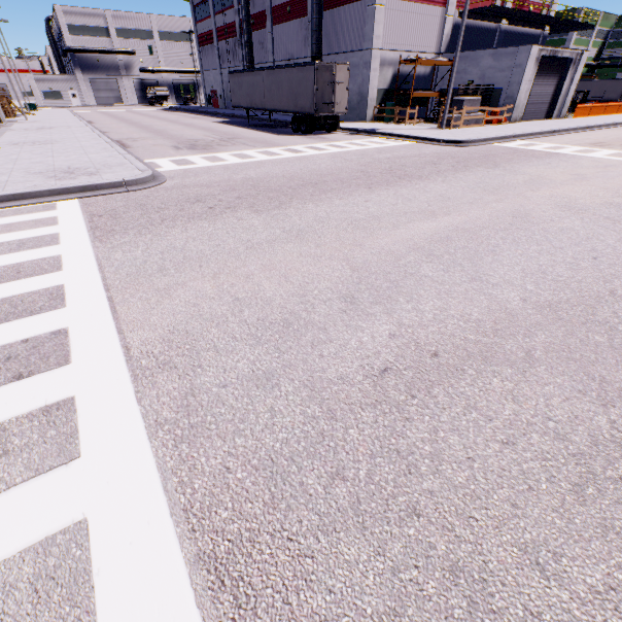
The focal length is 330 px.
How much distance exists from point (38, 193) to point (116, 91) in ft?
262

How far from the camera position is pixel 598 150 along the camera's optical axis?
16.7m

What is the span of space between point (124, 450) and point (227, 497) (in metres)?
1.05

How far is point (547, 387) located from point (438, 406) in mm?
1230

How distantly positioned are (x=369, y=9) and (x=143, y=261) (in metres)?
29.6

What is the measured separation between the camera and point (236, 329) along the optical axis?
14.0 ft

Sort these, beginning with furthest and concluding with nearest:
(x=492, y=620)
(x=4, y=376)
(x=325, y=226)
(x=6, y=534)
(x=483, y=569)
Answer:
(x=325, y=226)
(x=4, y=376)
(x=6, y=534)
(x=483, y=569)
(x=492, y=620)

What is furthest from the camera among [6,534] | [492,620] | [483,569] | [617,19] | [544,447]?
[617,19]

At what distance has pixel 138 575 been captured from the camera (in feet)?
6.78

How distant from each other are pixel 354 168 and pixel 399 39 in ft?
72.0

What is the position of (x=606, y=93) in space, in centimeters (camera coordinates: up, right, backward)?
(3412, 4627, -5275)

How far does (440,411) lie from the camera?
316 cm

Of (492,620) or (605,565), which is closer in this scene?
(492,620)

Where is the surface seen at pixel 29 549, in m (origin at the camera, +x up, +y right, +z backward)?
(-1.61, -1.90, -2.18)

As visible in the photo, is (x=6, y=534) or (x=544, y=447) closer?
(x=6, y=534)

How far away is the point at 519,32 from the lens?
3396 centimetres

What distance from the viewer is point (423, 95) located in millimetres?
28404

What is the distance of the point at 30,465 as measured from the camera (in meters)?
2.68

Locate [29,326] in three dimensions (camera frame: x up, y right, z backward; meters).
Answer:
(-0.21, -3.70, -4.29)

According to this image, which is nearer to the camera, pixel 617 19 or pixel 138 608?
pixel 138 608

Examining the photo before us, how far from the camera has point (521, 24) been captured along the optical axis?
3337cm

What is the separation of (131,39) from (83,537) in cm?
9153

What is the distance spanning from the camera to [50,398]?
3286 mm
